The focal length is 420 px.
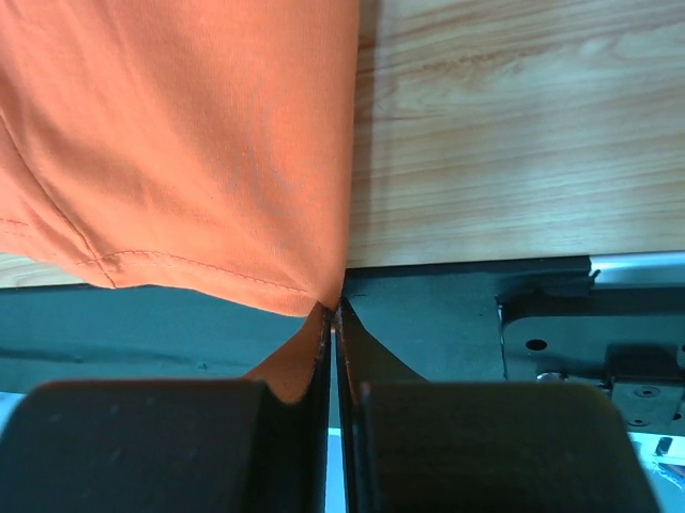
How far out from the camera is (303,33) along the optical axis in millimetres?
91

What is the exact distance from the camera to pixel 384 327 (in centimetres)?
15.8

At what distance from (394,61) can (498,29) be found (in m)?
0.02

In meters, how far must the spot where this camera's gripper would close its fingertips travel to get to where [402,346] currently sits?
0.03

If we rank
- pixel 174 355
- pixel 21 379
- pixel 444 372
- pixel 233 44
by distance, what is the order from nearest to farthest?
pixel 233 44, pixel 444 372, pixel 174 355, pixel 21 379

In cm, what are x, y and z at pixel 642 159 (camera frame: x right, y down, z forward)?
(6.9, -2.1, 9.2)

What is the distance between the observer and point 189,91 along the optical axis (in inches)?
4.32

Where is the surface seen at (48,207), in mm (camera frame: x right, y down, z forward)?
(-110, -18, 156)

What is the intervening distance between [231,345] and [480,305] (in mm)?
116

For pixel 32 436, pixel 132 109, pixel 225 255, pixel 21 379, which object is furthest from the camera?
pixel 21 379

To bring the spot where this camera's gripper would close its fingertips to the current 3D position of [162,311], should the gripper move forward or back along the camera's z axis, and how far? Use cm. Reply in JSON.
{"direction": "forward", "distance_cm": 4.2}

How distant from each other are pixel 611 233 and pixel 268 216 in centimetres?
9.6

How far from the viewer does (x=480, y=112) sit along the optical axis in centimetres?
9.4

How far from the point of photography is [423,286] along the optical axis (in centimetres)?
13.7

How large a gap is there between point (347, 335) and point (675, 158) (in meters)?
0.09

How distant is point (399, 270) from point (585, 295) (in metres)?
0.06

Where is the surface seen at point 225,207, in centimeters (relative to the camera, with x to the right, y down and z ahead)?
(-3.6, -1.5, 13.1)

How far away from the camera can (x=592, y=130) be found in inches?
3.56

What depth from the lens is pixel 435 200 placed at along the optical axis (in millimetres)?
114

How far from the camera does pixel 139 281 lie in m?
0.17

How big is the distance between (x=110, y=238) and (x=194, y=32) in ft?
0.31

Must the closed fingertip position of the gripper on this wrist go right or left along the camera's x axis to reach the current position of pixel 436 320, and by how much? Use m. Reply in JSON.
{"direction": "right", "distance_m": 0.036}

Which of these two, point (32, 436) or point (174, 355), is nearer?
point (32, 436)

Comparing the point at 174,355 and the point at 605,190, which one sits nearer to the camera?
the point at 605,190

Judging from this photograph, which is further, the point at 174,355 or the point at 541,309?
the point at 174,355

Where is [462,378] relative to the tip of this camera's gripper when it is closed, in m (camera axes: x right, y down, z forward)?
(0.052, 0.030, 0.019)

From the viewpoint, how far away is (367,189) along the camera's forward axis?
11.7cm
